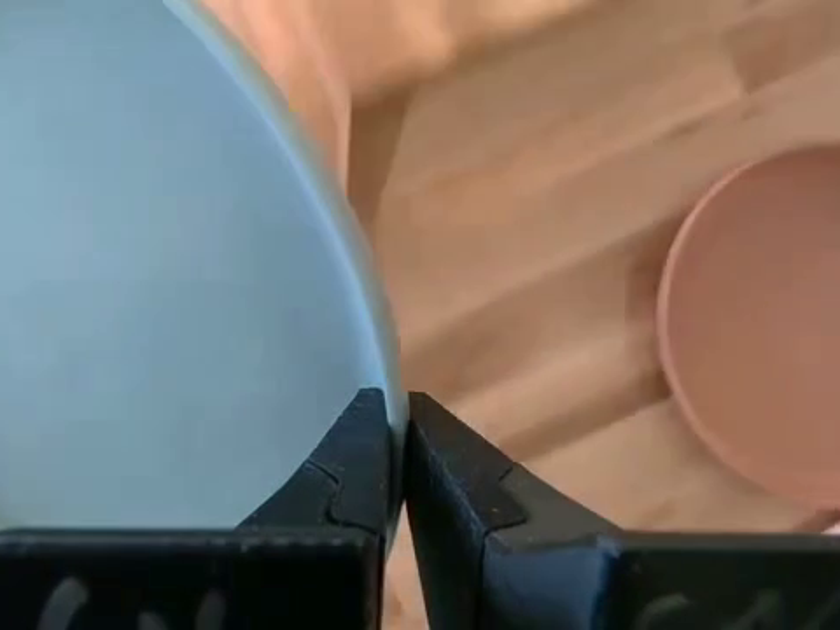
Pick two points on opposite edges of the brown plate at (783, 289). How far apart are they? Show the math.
Actual size ≈ 18.2 cm
Edges: (781, 154), (781, 494)
Size in the image = 494 - 154 = 340 px
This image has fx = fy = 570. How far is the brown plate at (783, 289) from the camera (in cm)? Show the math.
Depth = focal length × actual size / size in the image = 570 × 18.2 / 340 = 30.5 cm
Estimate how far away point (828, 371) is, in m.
0.305
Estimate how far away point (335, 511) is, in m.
0.062
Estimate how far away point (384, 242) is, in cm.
30.8
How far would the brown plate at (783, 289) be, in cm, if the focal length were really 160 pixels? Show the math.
Depth = focal length × actual size / size in the image = 160 × 18.2 / 340 = 8.6 cm
